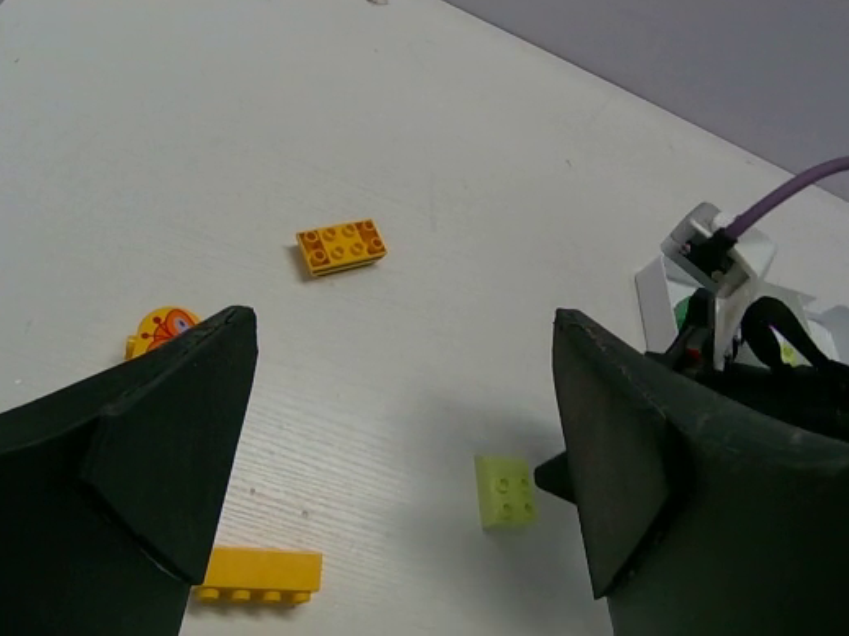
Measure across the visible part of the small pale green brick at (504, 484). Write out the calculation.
Actual size ≈ 4.5 cm
Endpoints: (502, 459), (509, 527)
Apparent size = sqrt((509 - 502)^2 + (527 - 459)^2) = 68 px
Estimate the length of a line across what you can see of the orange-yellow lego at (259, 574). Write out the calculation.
Actual size ≈ 2.7 cm
Endpoints: (258, 601), (260, 550)
Apparent size = sqrt((260 - 258)^2 + (601 - 550)^2) = 51 px
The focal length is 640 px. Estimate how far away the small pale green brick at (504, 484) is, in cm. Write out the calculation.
Distance = focal length * actual size / apparent size = 640 * 4.5 / 68 = 42.4 cm
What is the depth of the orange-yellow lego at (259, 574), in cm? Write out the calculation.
Distance = focal length * actual size / apparent size = 640 * 2.7 / 51 = 33.9 cm
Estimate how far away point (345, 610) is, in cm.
36.7
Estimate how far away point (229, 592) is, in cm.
32.9
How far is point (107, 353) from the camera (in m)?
0.387
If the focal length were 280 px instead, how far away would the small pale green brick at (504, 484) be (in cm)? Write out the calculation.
Distance = focal length * actual size / apparent size = 280 * 4.5 / 68 = 18.5 cm
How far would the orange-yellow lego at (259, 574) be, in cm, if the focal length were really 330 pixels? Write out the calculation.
Distance = focal length * actual size / apparent size = 330 * 2.7 / 51 = 17.5 cm
